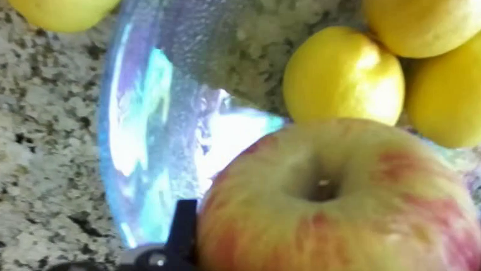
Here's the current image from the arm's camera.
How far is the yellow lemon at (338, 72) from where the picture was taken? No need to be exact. Approximately 0.23 metres.
